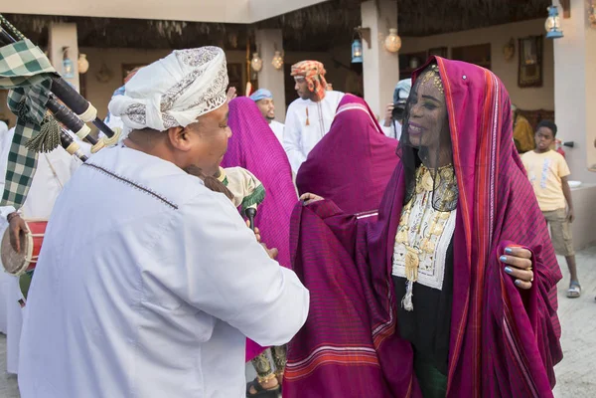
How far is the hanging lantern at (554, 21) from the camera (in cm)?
765.2
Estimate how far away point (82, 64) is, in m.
11.758
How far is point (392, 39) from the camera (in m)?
10.438
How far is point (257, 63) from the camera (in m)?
13.406
